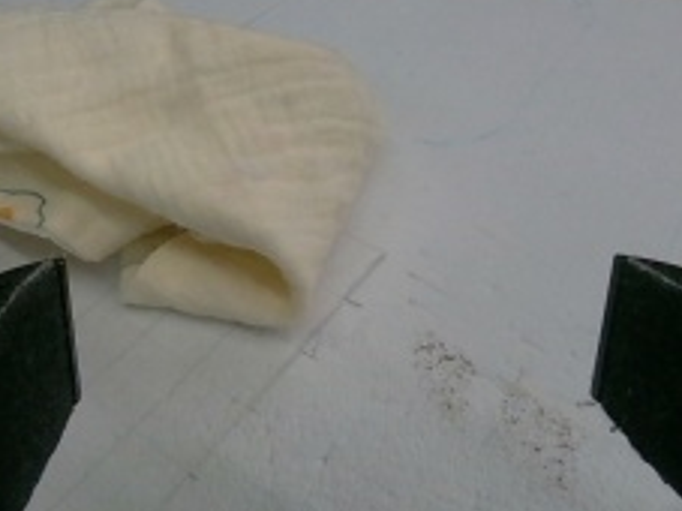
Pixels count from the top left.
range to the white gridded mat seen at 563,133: 0.27 metres
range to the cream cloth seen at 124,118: 0.19 metres
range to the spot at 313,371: 0.18 metres
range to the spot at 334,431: 0.17 metres
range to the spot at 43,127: 0.18 metres
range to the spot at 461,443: 0.17 metres
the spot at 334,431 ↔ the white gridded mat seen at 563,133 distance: 0.17 metres
